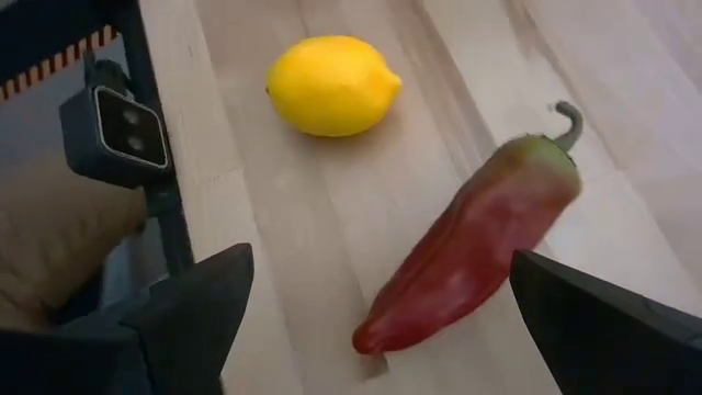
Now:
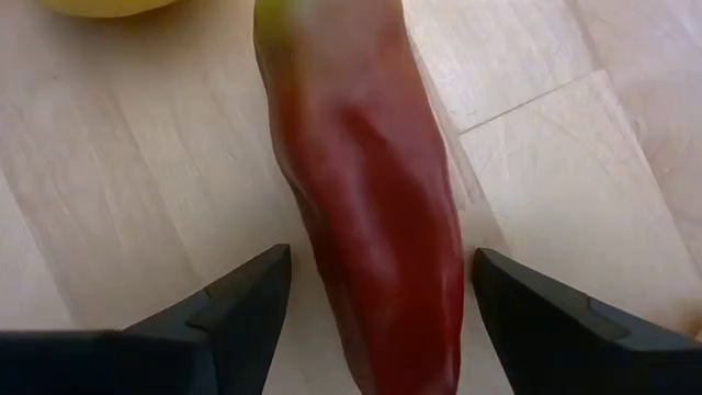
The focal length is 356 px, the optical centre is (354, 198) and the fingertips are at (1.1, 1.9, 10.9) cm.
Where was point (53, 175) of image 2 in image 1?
[281, 217]
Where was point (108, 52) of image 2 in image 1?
[322, 154]
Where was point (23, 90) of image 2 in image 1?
[272, 172]
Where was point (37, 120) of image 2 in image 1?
[277, 187]
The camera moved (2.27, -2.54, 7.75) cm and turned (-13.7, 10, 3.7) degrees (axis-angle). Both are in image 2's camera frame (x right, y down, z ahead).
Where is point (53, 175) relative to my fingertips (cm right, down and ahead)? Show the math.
Same point in image 1: (281, 217)
Lens distortion: small
Corrected for the turn = (281, 217) rotated by (13.7, -10, -3.7) degrees = (210, 137)
Disparity in x = 210 − 53 = 157 px
Pixels from centre = 210 − 354 = -144 px
Depth = (focal length × move right − pixels from centre × move ahead) ÷ disparity = (356 × 2.27 − (-144) × 7.75) ÷ 157 = (808.12 − (-1116)) ÷ 157 = 1924.12 ÷ 157 = 12.3 cm
Right of the camera ≈ -10.6 cm
Down from the camera ≈ -0.8 cm
Offset = (right, down, depth) − fingertips = (-10.6, -0.8, 12.3) − (1.1, 1.9, 10.9) = (-11.7, -2.7, 1.4) cm
Between the fingers? no
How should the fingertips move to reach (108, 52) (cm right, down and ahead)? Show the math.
Same point in image 1: (322, 154)
Lens distortion: small
Corrected for the turn = (322, 154) rotated by (13.7, -10, -3.7) degrees = (247, 64)
Disparity in x = 247 − 108 = 139 px
Pixels from centre = 247 − 354 = -107 px
Depth = (focal length × move right − pixels from centre × move ahead) ÷ disparity = (356 × 2.27 − (-107) × 7.75) ÷ 139 = (808.12 − (-829.25)) ÷ 139 = 1637.37 ÷ 139 = 11.8 cm
Right of the camera ≈ -8.3 cm
Down from the camera ≈ -4.9 cm
Offset = (right, down, depth) − fingertips = (-8.3, -4.9, 11.8) − (1.1, 1.9, 10.9) = (-9.4, -6.8, 0.9) cm
Between the fingers? no
